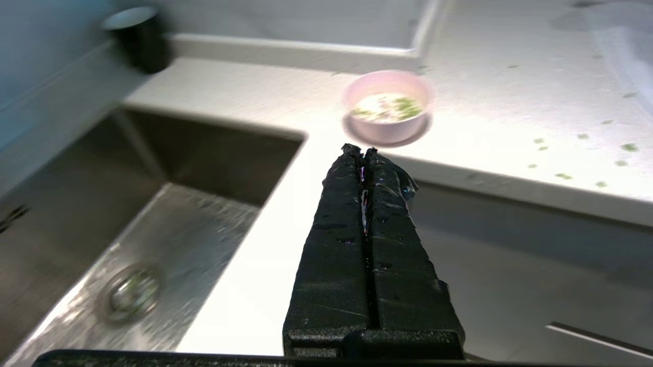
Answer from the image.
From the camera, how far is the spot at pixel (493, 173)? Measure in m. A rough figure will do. 0.41 m.
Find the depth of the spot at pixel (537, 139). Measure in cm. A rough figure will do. 43 cm.
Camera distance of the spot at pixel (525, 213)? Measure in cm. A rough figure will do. 45 cm.
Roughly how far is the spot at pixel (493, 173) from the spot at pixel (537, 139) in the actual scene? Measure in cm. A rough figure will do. 9 cm.
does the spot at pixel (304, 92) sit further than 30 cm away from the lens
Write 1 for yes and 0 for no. 1
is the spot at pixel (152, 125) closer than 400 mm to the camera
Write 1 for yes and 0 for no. 0
